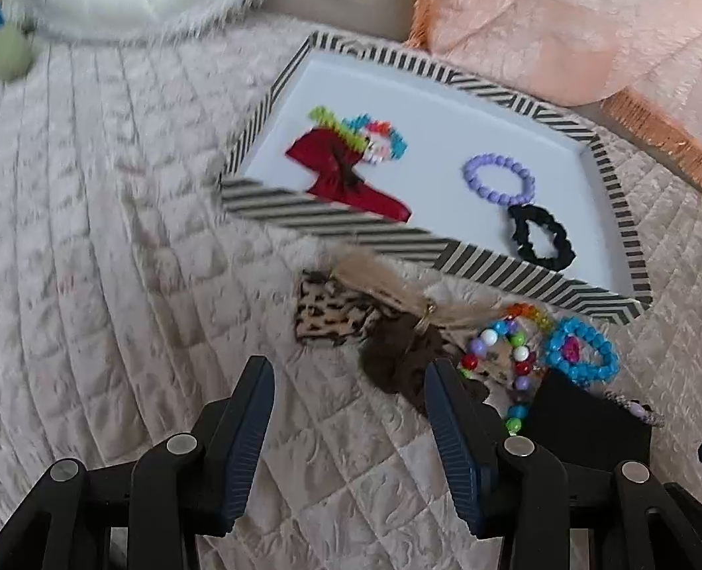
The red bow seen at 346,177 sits twenty-seven centimetres from the camera.
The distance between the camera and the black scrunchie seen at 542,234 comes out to thirty-one centimetres.
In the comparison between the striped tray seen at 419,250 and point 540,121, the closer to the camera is the striped tray seen at 419,250.
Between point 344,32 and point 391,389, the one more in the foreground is point 391,389.
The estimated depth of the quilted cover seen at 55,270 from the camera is twenty-one centimetres.
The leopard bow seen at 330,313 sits twenty-three centimetres from the camera.
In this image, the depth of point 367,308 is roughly twenty-three centimetres.
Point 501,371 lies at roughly twenty-three centimetres from the camera.
